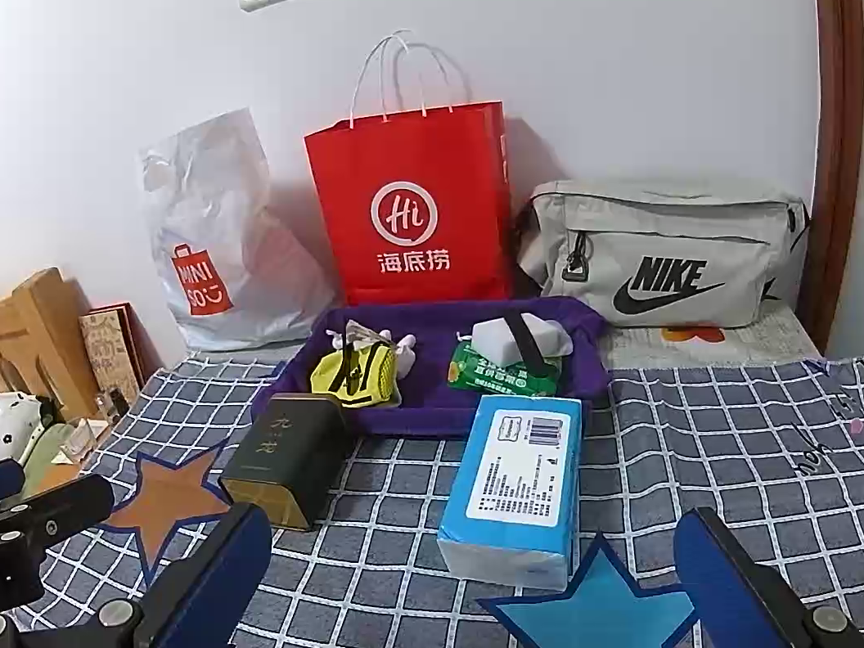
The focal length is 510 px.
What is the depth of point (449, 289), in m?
0.65
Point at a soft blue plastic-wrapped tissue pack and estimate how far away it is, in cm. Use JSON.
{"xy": [515, 487], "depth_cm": 36.0}
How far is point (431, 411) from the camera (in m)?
0.47
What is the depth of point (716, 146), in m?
0.61
